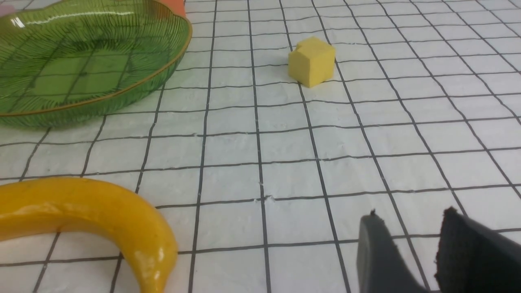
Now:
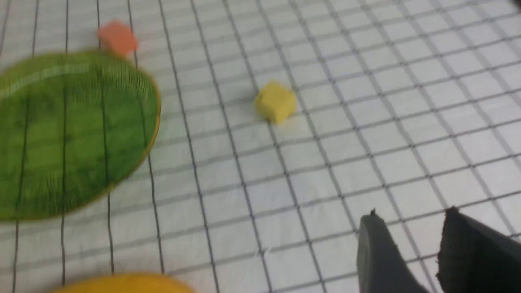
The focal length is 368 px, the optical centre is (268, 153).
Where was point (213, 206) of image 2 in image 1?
[217, 147]
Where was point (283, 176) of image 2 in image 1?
[307, 131]
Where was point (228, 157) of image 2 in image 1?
[247, 106]
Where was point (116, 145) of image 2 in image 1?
[128, 85]
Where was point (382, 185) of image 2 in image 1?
[428, 152]
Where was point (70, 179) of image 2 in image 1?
[69, 105]
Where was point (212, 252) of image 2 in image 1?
[201, 191]
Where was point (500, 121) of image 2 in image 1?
out of view
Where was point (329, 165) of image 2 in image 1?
[363, 126]
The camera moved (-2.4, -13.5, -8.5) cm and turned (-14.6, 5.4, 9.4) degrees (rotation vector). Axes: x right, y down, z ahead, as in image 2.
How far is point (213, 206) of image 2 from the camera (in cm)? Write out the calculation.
Match in image 1: (217, 147)
Lens distortion: small
Corrected for the turn = (217, 147) rotated by (14.6, -5.4, -9.4) degrees = (170, 62)
Disparity in y = 62 - 206 = -144 px
Pixels from centre = 62 - 153 = -91 px
Depth = (focal length * move down - pixels from centre * move ahead) / disparity = (368 * (-13.5) - (-91) * (-8.5)) / (-144) = (-4968 - 773.5) / (-144) = -5741.5 / (-144) = 39.9 cm
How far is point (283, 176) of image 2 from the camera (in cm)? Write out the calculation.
Match in image 1: (307, 131)
Lens distortion: small
Corrected for the turn = (307, 131) rotated by (14.6, -5.4, -9.4) degrees = (261, 30)
Disparity in y = 30 - 176 = -146 px
Pixels from centre = 30 - 153 = -123 px
Depth = (focal length * move down - pixels from centre * move ahead) / disparity = (368 * (-13.5) - (-123) * (-8.5)) / (-146) = (-4968 - 1045.5) / (-146) = -6013.5 / (-146) = 41.2 cm
